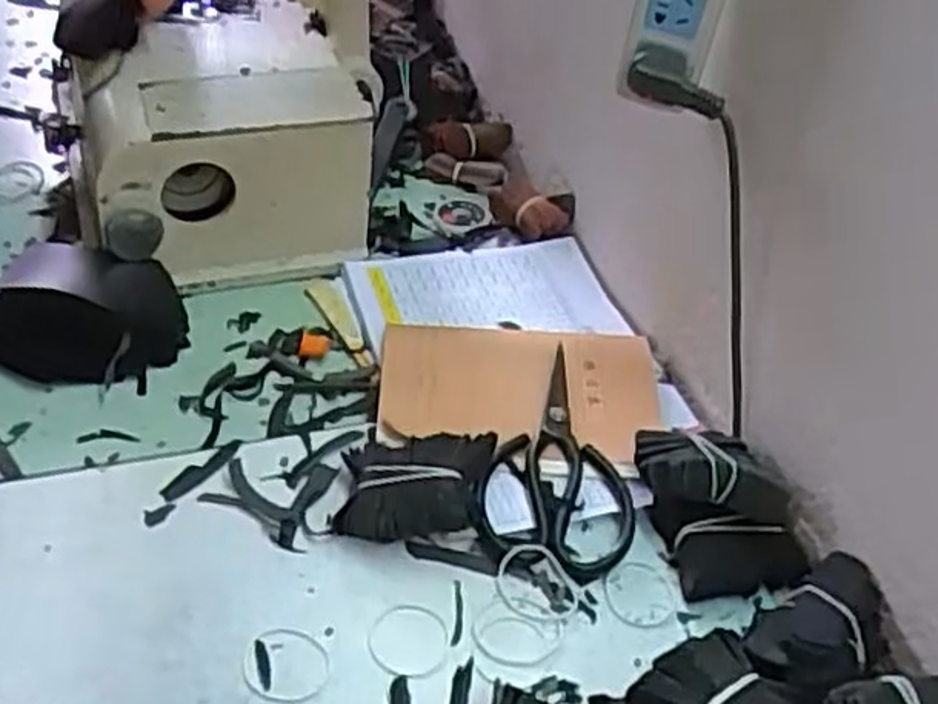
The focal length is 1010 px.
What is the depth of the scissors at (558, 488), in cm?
69.0
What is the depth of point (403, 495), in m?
0.643
